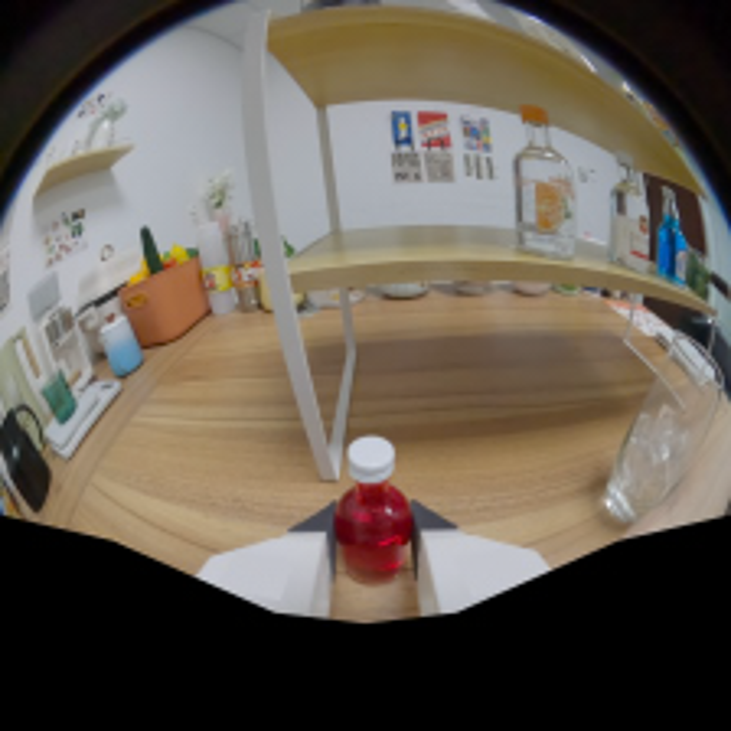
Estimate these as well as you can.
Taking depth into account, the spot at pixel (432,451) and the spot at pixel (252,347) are 33 cm apart.
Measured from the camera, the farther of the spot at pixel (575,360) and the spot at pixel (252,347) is the spot at pixel (252,347).
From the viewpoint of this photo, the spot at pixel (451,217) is 166 cm away.
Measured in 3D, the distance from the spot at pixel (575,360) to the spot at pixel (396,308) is 32 cm.
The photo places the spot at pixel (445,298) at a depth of 53 cm.
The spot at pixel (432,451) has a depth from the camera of 22 cm.
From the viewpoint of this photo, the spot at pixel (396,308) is 50 cm away.
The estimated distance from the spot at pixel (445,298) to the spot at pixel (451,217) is 148 cm.
